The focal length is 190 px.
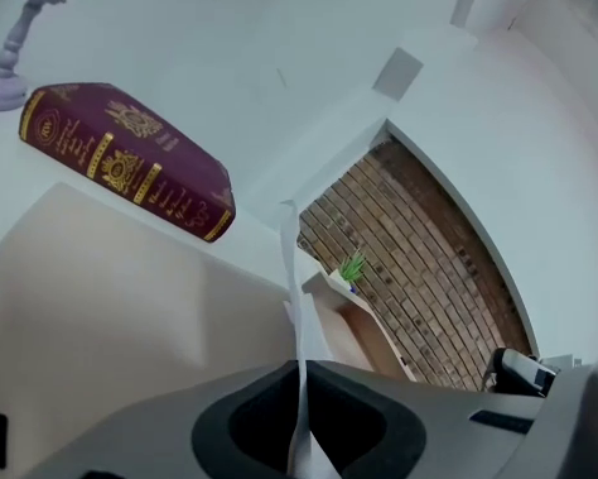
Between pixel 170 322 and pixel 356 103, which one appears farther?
pixel 356 103

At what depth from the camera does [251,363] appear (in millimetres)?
123

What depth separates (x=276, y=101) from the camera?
0.55 m

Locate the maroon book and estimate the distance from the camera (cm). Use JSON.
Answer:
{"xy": [133, 163], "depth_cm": 12.0}

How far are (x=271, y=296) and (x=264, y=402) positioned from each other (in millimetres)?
162

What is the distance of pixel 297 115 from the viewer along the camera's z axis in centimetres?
66.2

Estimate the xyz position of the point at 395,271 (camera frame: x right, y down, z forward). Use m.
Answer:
(0.495, 0.151, 0.903)

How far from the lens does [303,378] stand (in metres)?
0.08

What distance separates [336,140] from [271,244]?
0.67m

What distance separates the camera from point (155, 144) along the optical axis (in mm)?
152

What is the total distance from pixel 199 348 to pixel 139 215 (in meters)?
0.12

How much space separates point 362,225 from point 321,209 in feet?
0.77

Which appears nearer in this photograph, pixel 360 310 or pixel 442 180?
pixel 360 310

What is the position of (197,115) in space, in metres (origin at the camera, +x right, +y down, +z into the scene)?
(-0.252, -0.322, 0.418)

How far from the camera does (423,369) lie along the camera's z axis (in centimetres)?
81.4

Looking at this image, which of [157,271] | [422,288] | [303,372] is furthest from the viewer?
[422,288]

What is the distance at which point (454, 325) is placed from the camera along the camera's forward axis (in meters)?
0.79

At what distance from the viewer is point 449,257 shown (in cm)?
83.0
